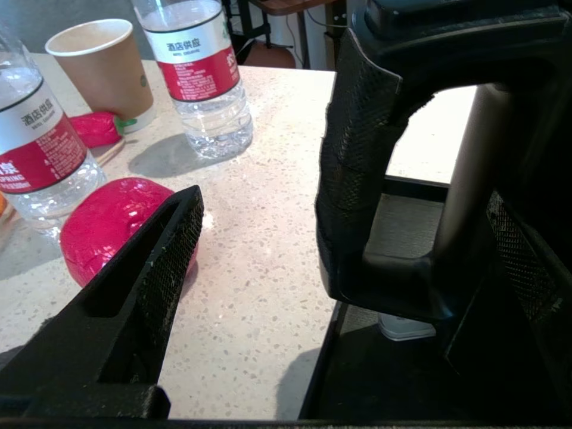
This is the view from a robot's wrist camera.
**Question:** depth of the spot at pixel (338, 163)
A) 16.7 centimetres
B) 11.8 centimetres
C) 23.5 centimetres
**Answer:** B

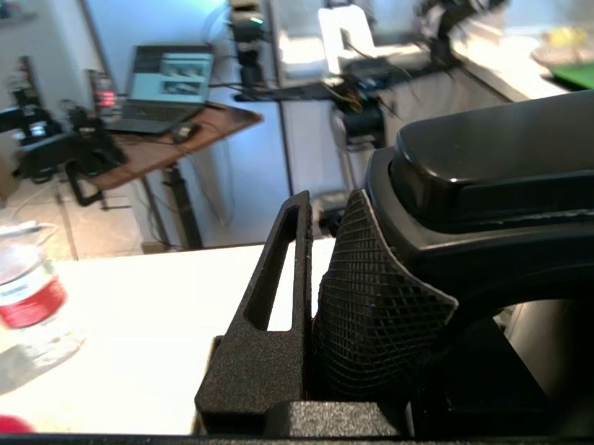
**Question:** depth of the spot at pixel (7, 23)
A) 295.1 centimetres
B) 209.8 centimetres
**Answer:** A

